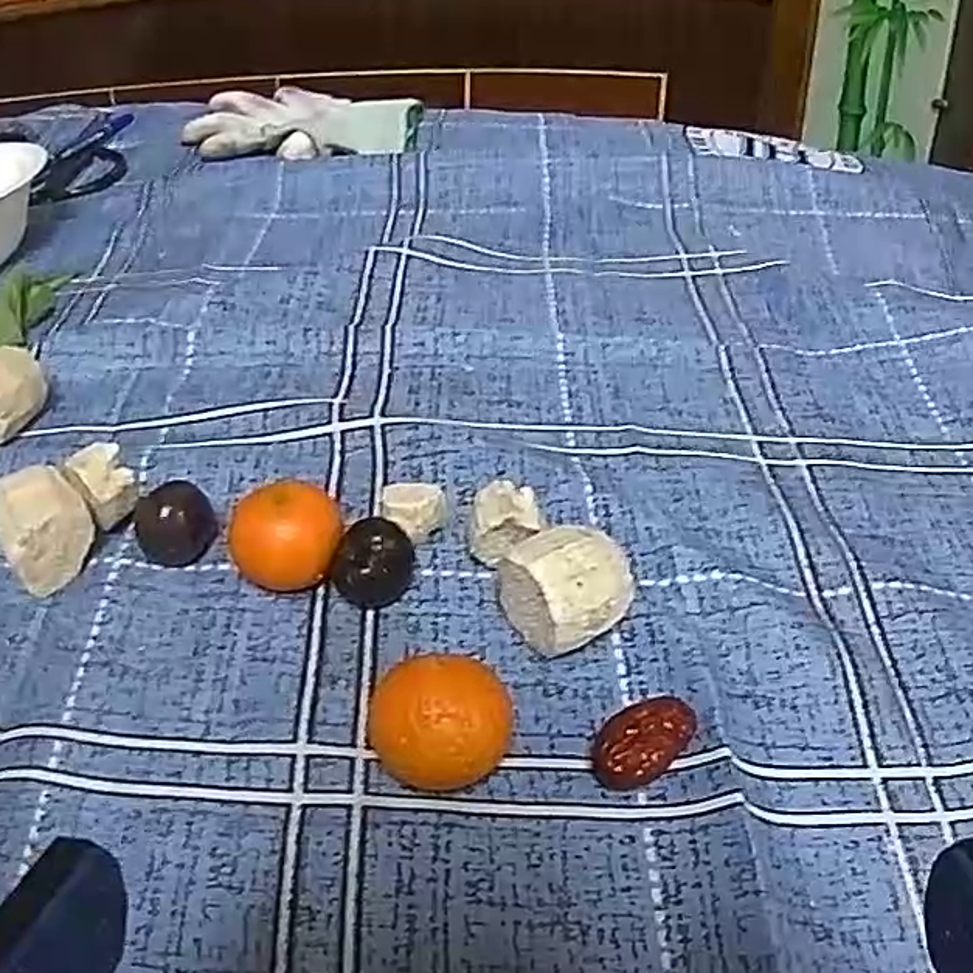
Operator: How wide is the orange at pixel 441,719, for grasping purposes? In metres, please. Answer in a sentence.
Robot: The span of the orange at pixel 441,719 from edge to edge is 0.035 m.
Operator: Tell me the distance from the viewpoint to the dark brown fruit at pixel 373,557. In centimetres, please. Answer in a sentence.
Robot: Along the camera's viewing axis, the dark brown fruit at pixel 373,557 is 27.5 cm out.
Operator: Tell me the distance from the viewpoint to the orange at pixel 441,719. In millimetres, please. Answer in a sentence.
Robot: The orange at pixel 441,719 sits 223 mm from the camera.
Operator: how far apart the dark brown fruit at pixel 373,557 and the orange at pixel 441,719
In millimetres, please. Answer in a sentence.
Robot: Taking depth into account, the dark brown fruit at pixel 373,557 and the orange at pixel 441,719 are 69 mm apart.
